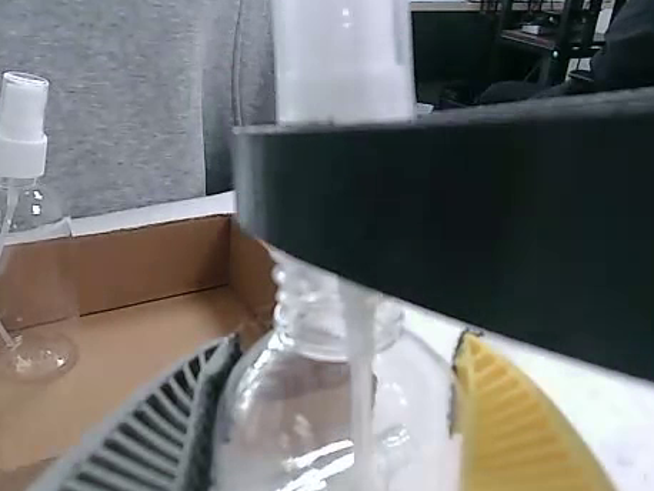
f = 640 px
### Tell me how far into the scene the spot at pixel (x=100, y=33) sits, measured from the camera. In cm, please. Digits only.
48.0

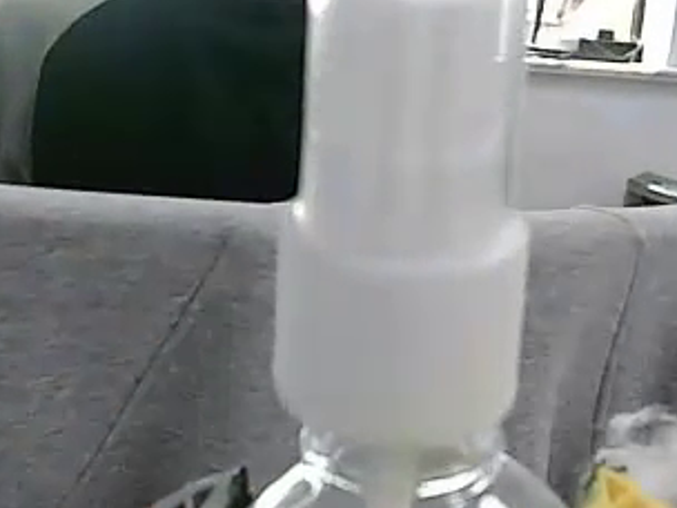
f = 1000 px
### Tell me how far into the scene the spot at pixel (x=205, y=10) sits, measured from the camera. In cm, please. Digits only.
74.3

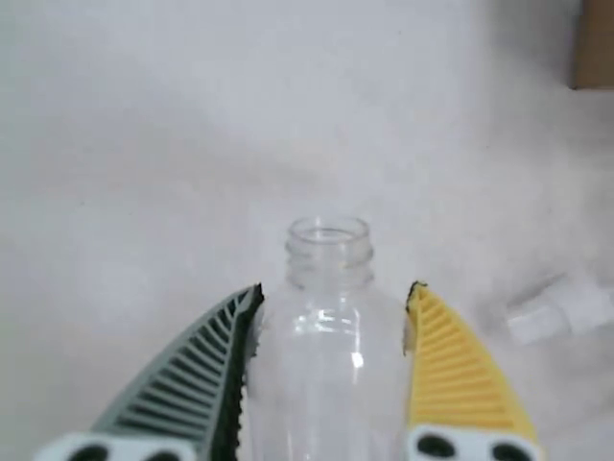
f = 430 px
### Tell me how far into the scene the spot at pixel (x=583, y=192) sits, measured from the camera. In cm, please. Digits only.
17.9

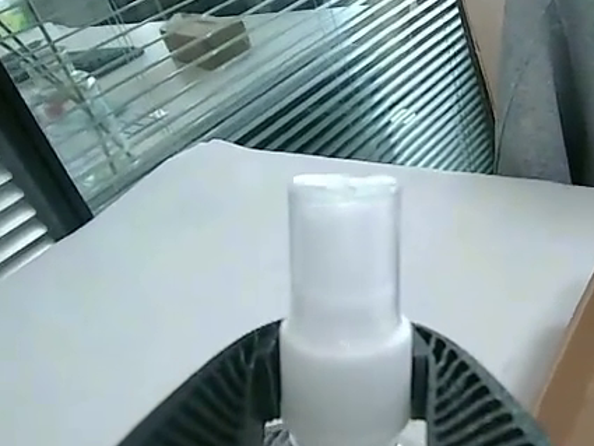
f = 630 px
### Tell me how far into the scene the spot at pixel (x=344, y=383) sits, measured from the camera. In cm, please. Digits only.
11.8

